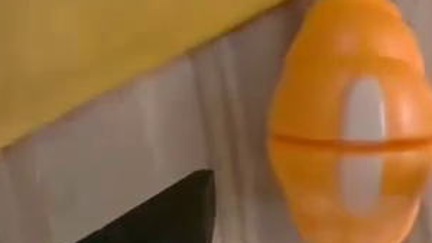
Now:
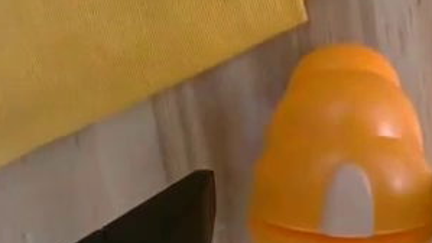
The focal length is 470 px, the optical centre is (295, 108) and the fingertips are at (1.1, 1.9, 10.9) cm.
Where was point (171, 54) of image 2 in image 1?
[211, 9]
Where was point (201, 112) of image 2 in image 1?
[238, 70]
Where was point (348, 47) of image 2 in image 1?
out of view
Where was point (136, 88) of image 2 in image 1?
[180, 43]
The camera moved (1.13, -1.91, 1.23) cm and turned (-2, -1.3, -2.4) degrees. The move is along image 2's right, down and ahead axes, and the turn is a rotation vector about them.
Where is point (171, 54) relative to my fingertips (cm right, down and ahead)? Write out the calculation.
Match in image 1: (211, 9)
Lens distortion: small
Corrected for the turn = (211, 9) rotated by (2, 1.3, 2.4) degrees = (226, -11)
Shift in y = -11 - 54 = -65 px
Pixels from centre = -11 - 108 = -119 px
Depth = (focal length * move down - pixels from centre * move ahead) / shift = (470 * (-1.91) - (-119) * 1.23) / (-65) = (-897.7 - (-146.37)) / (-65) = -751.33 / (-65) = 11.6 cm
Right of the camera = (x - centre x) * depth / focal length = (171 - 295) * 11.6 / 470 = -3.1 cm
Down from the camera = (y - centre y) * depth / focal length = (54 - 108) * 11.6 / 470 = -1.3 cm
Offset = (right, down, depth) - fingertips = (-3.1, -1.3, 11.6) - (1.1, 1.9, 10.9) = (-4.2, -3.2, 0.7) cm
Between the fingers? no
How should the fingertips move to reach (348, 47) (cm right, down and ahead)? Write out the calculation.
Match in image 1: out of view, so can't triangulate
Estimated depth: about 11.0 cm
Right of the camera = (x - centre x) * depth / focal length = (348 - 295) * 11.0 / 470 = 1.2 cm
Down from the camera = (y - centre y) * depth / focal length = (47 - 108) * 11.0 / 470 = -1.4 cm
Offset = (right, down, depth) - fingertips = (1.2, -1.4, 11.0) - (1.1, 1.9, 10.9) = (0.1, -3.3, 0.1) cm
Between the fingers? no
